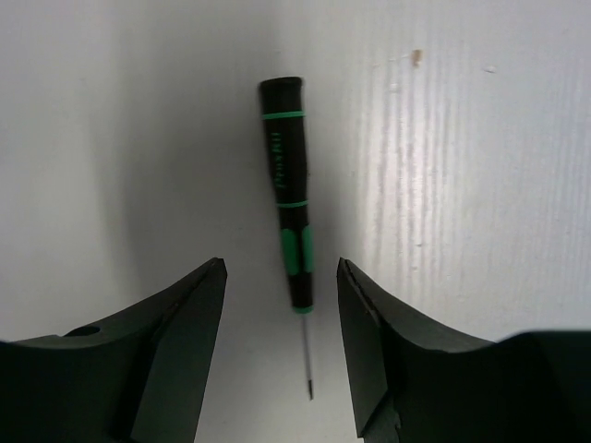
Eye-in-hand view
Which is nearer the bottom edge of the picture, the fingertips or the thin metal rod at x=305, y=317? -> the thin metal rod at x=305, y=317
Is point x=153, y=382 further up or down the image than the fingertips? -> down
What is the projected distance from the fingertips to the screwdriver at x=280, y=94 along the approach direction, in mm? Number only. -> 44
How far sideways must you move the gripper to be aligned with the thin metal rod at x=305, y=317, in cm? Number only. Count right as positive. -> 1.1
